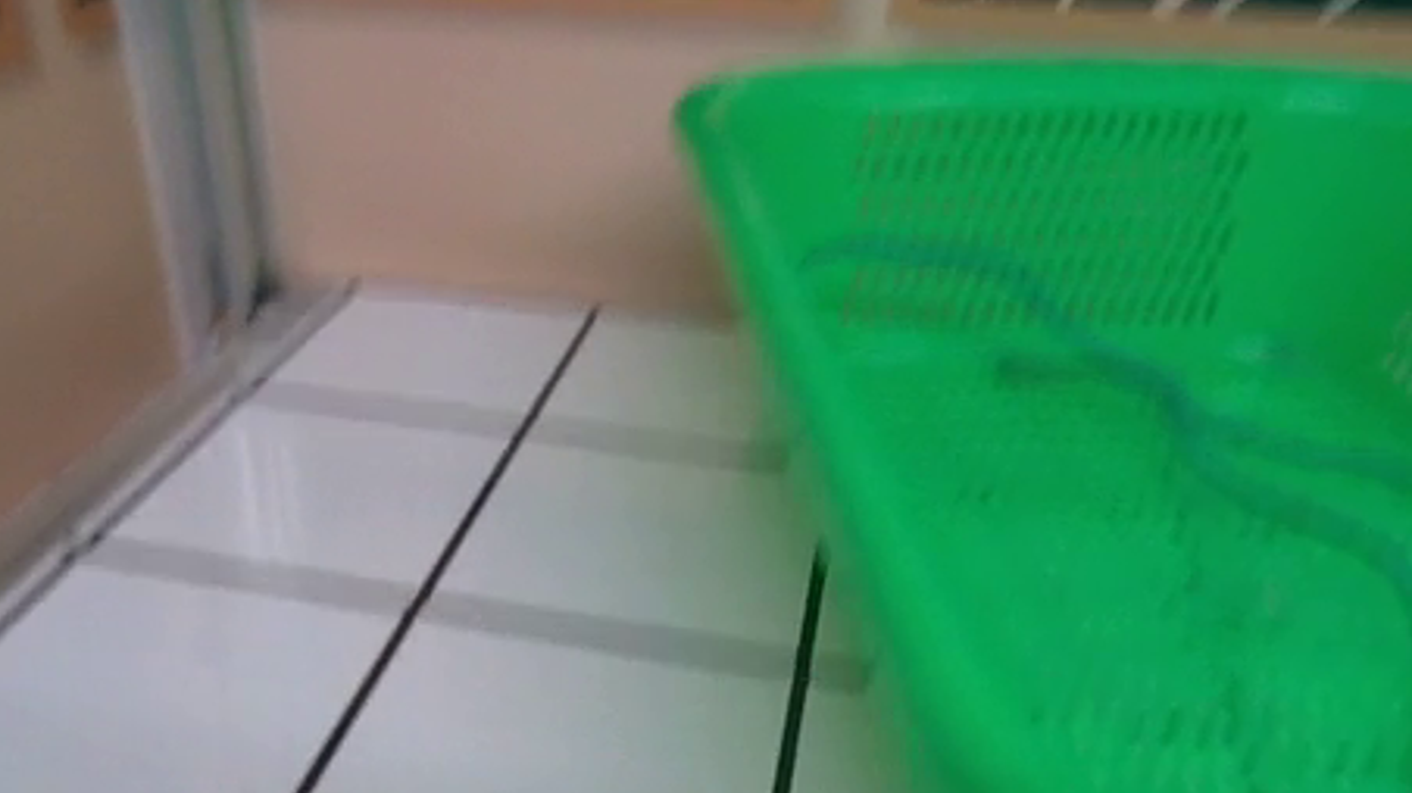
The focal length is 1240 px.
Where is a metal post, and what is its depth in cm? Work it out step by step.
Position in the image: (179, 79)
Opposite edges: (129, 92), (252, 69)
Size in the image = sqrt((252 - 129)^2 + (92 - 69)^2) = 125 px
Real size: about 5.0 cm
Depth = focal length * real size / size in the image = 1240 * 5.0 / 125 = 49.6 cm
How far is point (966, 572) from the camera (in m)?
0.33
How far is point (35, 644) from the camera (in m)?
0.31
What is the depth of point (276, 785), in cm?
26.9
